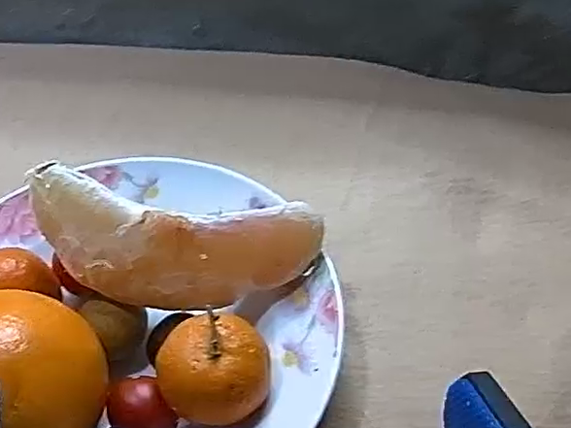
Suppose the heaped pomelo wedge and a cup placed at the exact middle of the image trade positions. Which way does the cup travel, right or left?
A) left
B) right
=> A) left
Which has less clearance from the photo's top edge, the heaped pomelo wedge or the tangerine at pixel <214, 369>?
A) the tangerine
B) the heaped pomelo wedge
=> B) the heaped pomelo wedge
